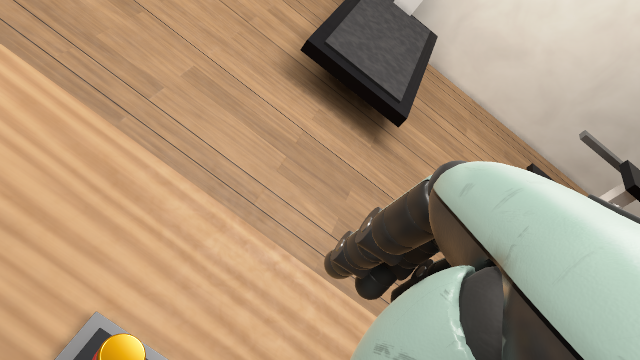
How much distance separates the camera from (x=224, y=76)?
253.3 cm

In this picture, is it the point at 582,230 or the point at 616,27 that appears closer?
the point at 582,230

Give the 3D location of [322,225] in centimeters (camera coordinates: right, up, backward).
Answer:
(1.1, -20.9, -228.1)

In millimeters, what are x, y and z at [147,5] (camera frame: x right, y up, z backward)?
(-879, 890, -2533)

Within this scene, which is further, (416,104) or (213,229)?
(416,104)

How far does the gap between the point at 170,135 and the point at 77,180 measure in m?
1.27

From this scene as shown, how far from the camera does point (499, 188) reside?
0.342 feet

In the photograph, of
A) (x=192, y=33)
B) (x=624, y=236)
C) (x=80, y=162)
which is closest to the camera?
(x=624, y=236)

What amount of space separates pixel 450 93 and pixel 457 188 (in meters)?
4.03

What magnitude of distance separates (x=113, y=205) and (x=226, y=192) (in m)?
1.21

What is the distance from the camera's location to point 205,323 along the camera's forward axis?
0.84 metres

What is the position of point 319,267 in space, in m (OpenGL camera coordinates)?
(-0.002, -0.373, -2.120)

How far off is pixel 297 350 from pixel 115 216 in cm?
40.3

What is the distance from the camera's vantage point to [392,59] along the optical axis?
3.06 m

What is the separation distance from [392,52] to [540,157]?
186.1cm

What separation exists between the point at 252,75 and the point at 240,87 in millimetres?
152

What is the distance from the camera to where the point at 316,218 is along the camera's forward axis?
228.7cm

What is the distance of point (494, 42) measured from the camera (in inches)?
150.27

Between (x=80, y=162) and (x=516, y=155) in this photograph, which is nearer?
(x=80, y=162)

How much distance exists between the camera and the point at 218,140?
88.19 inches

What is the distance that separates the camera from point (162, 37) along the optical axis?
96.43 inches

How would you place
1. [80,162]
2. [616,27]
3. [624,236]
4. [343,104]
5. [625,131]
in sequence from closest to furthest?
[624,236] → [80,162] → [343,104] → [616,27] → [625,131]

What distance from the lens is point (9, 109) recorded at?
87.7 cm
